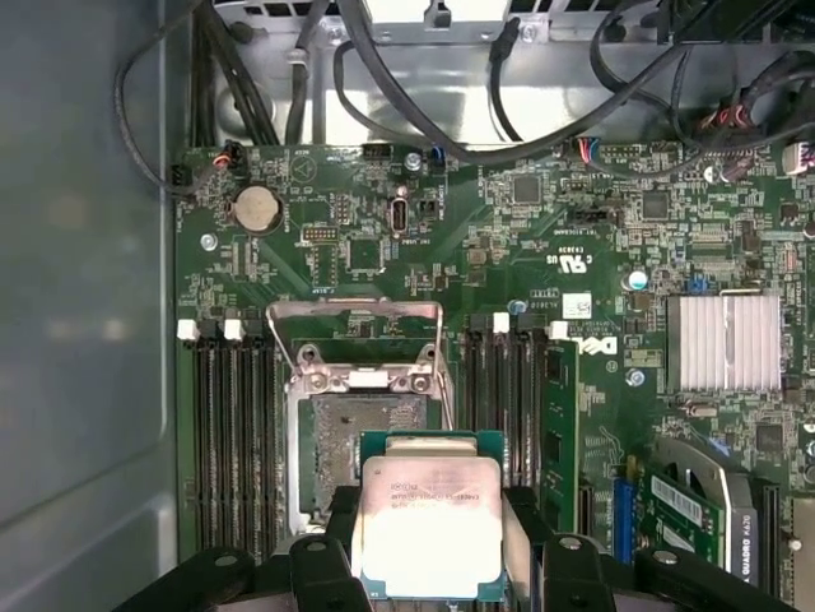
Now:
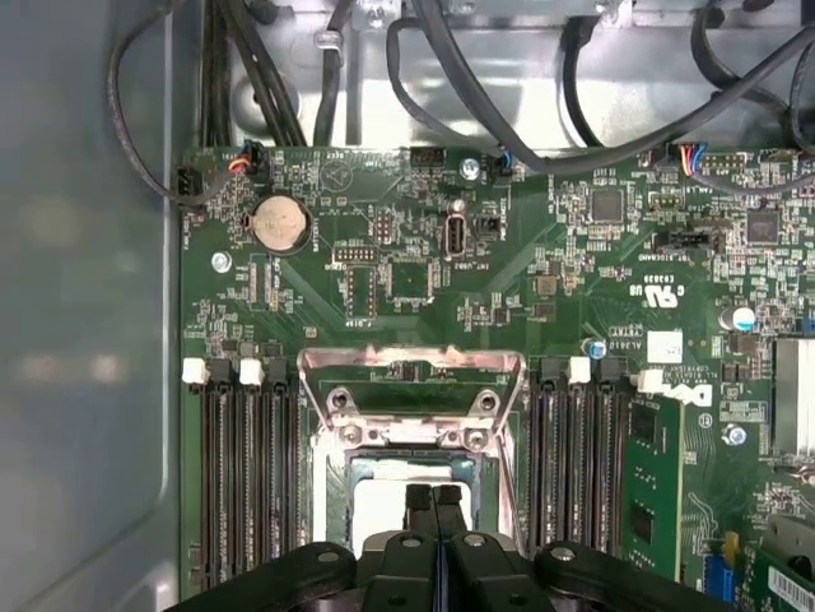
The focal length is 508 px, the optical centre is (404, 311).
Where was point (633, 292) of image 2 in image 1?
[550, 261]
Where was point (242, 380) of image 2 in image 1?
[226, 336]
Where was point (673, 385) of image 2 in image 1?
[584, 338]
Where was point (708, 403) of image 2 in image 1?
[614, 352]
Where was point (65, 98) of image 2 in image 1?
[83, 109]
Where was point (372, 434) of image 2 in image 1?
[335, 381]
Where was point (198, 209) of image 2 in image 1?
[188, 198]
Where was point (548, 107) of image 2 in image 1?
[482, 109]
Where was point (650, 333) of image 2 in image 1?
[564, 295]
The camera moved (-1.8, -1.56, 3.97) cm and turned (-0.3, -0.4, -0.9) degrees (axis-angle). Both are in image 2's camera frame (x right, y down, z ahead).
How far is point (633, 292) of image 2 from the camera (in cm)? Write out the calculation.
In image 1: (550, 261)
Lens distortion: small
Without the rotation = (550, 261) rotated by (0.3, 0.4, 0.9) degrees = (555, 261)
Shift in x = 555 - 633 = -78 px
Pixels from centre = 555 - 404 = 151 px
Depth = (focal length · move right - pixels from centre · move ahead) / shift = (508 · (-1.8) - 151 · 3.97) / (-78) = (-914.4 - 599.47) / (-78) = -1513.87 / (-78) = 19.4 cm
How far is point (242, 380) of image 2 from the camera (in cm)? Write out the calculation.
In image 1: (226, 336)
Lens distortion: small
Without the rotation = (226, 336) rotated by (0.3, 0.4, 0.9) degrees = (230, 331)
Shift in y = 331 - 380 = -49 px
Pixels from centre = 331 - 311 = 20 px
Depth = (focal length · move down - pixels from centre · move ahead) / shift = (508 · (-1.56) - 20 · 3.97) / (-49) = (-792.48 - 79.4) / (-49) = -871.88 / (-49) = 17.8 cm
